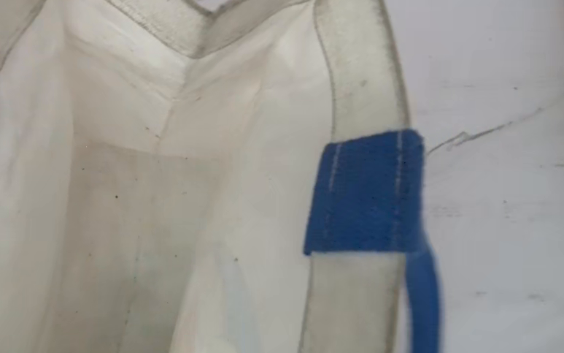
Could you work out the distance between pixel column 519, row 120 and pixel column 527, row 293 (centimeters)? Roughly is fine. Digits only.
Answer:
11
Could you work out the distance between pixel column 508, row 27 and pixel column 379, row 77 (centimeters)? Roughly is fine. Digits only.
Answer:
27
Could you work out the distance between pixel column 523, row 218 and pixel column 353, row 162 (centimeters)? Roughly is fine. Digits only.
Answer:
22
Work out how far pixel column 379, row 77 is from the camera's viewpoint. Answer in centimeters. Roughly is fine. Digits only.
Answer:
19
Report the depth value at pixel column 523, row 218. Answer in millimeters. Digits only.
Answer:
358
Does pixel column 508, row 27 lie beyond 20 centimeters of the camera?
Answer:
yes
